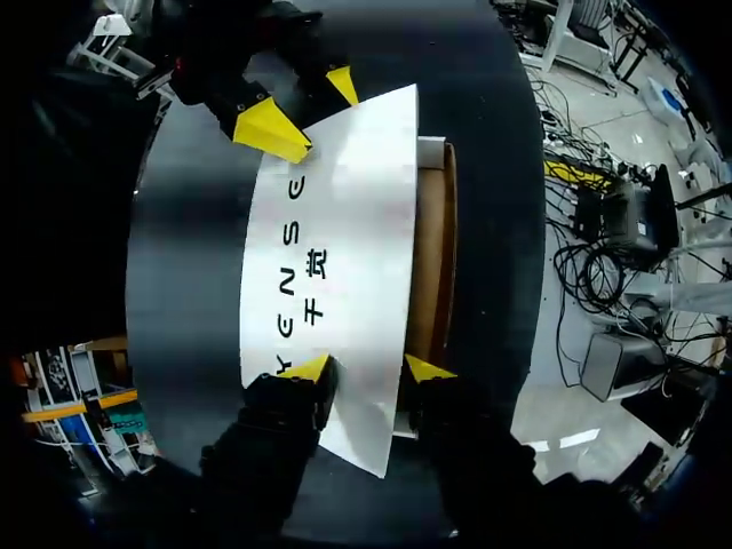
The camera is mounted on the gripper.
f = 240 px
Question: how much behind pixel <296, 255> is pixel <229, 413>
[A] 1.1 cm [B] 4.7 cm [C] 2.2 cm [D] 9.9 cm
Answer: D

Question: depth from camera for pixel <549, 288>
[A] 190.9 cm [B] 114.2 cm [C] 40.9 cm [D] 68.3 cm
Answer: D

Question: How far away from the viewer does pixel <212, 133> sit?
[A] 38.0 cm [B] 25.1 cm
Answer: B

